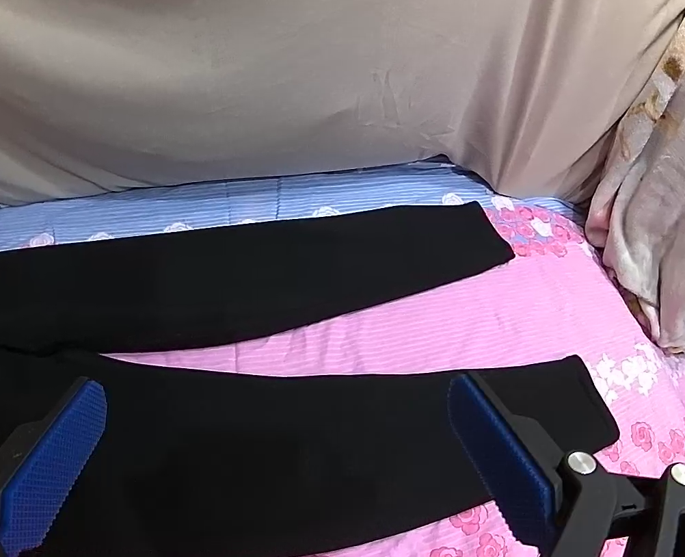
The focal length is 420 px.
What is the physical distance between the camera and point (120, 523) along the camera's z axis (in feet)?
0.80

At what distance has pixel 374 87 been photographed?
0.41 meters

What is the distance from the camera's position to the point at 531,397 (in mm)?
378

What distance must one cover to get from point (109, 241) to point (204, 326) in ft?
0.59

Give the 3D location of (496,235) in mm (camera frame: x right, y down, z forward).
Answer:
(209, -55, 538)

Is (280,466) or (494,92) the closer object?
(280,466)

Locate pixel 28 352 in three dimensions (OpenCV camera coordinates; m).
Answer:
(-0.293, 0.077, 0.312)

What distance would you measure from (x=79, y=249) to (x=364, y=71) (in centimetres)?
38.1

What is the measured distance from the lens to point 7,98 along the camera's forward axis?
0.975 ft

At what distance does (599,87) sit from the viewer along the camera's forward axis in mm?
455

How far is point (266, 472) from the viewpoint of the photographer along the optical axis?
0.30 meters

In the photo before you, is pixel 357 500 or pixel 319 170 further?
pixel 319 170

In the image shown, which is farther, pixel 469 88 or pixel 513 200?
pixel 513 200

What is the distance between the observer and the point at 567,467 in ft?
0.24

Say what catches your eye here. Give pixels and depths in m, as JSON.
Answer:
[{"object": "beige drape", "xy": [207, 13], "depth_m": 0.298}]

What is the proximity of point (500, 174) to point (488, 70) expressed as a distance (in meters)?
0.17

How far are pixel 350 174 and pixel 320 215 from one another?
94 mm

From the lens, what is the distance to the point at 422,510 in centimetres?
29.6
